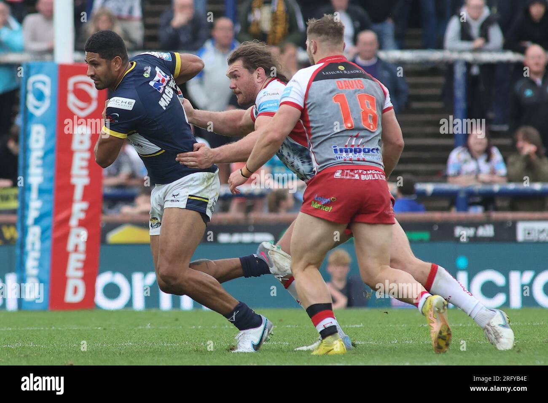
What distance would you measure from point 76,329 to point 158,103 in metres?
3.12

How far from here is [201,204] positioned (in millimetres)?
6664

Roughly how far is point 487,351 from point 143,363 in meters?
2.41

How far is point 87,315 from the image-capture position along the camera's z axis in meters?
10.4

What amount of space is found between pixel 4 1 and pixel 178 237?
9935mm

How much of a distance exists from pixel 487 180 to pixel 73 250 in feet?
19.9

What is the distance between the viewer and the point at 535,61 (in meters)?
13.5

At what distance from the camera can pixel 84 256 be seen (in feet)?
36.9

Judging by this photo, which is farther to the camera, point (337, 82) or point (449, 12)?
point (449, 12)

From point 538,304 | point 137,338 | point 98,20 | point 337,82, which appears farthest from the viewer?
point 98,20

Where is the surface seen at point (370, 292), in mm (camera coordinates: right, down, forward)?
(1263, 1186, 11141)

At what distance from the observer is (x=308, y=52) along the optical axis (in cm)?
634

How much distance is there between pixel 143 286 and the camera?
37.7ft

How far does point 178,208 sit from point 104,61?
124 cm

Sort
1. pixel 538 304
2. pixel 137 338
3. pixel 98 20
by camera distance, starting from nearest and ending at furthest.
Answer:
1. pixel 137 338
2. pixel 538 304
3. pixel 98 20

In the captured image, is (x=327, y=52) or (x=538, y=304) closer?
(x=327, y=52)

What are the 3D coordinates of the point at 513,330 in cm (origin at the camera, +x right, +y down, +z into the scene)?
(216, 116, 768)

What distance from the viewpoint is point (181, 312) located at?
35.9ft

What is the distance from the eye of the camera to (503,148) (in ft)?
49.8

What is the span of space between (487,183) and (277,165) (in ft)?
10.3

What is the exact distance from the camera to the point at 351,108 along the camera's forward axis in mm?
5992

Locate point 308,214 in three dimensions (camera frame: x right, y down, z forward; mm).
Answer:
(245, 90, 6008)

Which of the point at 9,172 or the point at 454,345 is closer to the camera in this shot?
the point at 454,345
